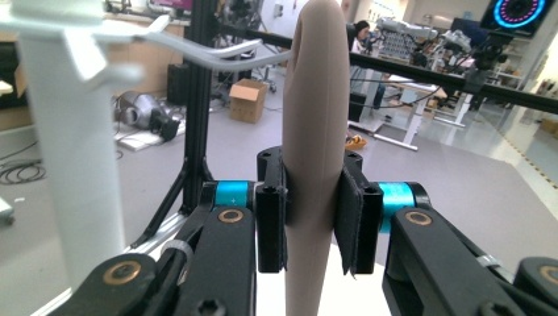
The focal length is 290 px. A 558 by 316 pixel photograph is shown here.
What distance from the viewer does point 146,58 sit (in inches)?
108.76

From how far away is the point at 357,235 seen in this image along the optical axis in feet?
0.27

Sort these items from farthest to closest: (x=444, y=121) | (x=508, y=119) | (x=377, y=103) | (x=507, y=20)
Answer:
(x=508, y=119) → (x=444, y=121) → (x=377, y=103) → (x=507, y=20)

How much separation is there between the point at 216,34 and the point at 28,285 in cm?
118.4

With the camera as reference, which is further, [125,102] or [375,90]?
[375,90]

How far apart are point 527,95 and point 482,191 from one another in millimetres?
2203

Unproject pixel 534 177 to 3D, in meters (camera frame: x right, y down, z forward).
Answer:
(2.875, 0.214, 3.187)

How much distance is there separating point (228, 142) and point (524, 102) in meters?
2.06

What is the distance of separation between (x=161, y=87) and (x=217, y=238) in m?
3.29

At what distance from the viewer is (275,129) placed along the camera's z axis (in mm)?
3032

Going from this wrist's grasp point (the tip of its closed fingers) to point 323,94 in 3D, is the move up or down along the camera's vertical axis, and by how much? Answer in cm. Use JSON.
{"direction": "up", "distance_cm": 2.6}

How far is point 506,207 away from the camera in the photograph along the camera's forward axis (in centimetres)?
238.7

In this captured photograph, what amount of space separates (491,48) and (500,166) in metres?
3.29

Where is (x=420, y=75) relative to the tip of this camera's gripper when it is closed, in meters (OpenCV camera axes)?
(0.445, -0.273, 0.803)

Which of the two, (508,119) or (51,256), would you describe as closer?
(51,256)

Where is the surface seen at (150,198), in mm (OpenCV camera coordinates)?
(-737, 230, 1633)

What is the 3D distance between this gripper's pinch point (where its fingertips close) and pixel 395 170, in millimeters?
2758

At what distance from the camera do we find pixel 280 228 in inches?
3.23

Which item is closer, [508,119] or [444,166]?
[444,166]

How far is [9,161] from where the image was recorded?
1.69 meters

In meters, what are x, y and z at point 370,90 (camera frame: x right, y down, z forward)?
(1.150, -0.856, 3.599)

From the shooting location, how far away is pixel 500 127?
4.93 meters

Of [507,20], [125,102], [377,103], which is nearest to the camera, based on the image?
[507,20]

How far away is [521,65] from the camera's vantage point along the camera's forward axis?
4867 mm

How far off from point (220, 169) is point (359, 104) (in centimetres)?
212.8

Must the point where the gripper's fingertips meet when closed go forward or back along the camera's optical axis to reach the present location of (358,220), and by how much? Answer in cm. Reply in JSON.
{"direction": "back", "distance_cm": 3.4}

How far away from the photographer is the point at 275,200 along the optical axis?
7.9 centimetres
